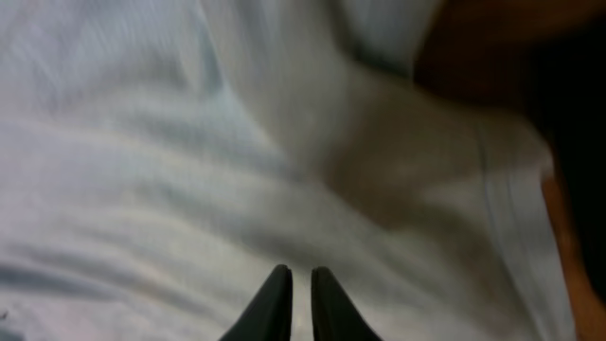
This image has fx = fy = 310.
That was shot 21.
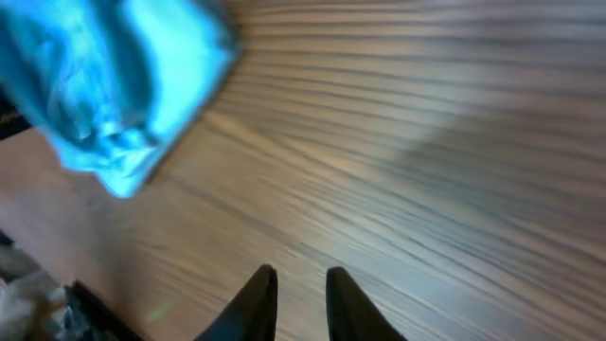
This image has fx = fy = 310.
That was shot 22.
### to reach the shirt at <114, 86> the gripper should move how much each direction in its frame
126 mm left, 36 mm up, 138 mm forward

